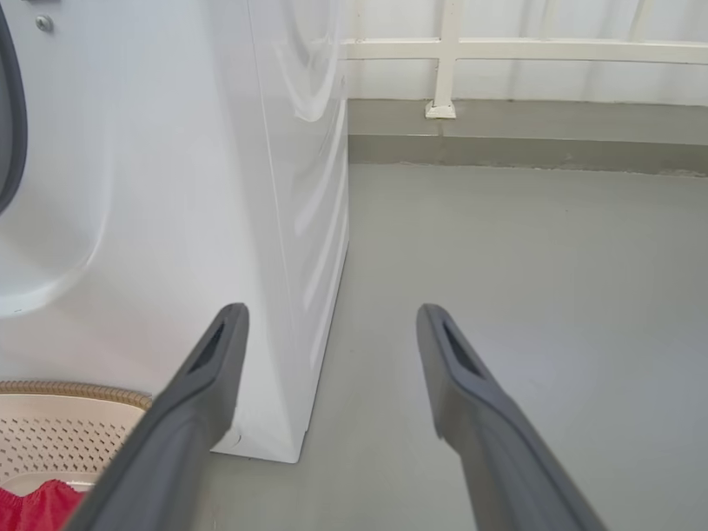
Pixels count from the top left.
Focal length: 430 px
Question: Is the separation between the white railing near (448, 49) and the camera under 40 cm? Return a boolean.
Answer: False

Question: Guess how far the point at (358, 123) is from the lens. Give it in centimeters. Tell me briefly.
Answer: About 113 cm.

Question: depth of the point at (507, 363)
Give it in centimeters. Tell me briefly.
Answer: Approximately 62 cm.

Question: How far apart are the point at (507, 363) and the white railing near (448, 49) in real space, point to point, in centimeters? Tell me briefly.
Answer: Roughly 80 cm in a straight line.

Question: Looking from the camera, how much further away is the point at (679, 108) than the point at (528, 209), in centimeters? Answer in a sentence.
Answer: That's about 25 cm.

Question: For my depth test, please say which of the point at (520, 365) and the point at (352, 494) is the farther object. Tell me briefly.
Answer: The point at (520, 365), by depth.

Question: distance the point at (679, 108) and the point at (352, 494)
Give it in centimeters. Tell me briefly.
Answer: Just about 130 cm.

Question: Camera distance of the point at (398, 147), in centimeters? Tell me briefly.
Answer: Looks like 109 cm.

